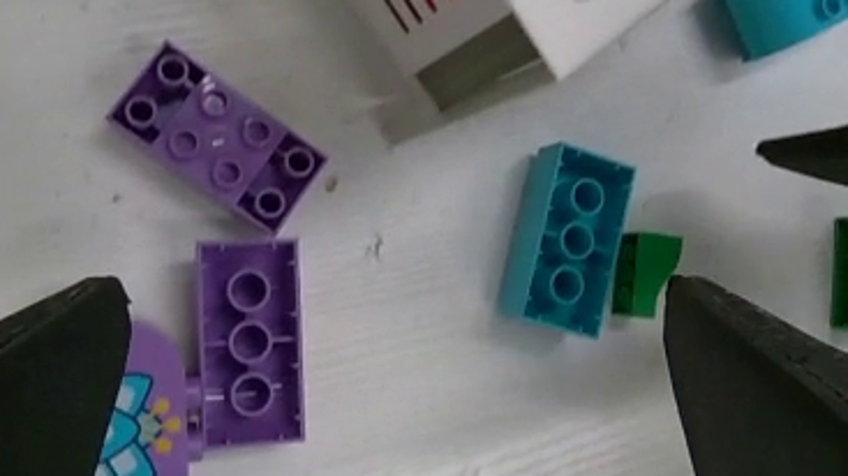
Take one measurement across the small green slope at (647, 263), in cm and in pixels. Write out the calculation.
Actual span ≈ 3.1 cm
Edge pixels: (639, 317), (653, 233)
Span in the image = √((653 − 639)² + (317 − 233)²) = 85 px
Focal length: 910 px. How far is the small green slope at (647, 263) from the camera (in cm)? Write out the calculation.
Distance from the camera = focal length × actual span / span in the image = 910 × 3.1 / 85 = 33.2 cm
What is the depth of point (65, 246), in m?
0.285
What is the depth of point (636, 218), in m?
0.351
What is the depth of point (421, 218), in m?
0.323
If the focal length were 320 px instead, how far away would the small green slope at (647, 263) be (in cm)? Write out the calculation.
Distance from the camera = focal length × actual span / span in the image = 320 × 3.1 / 85 = 11.7 cm
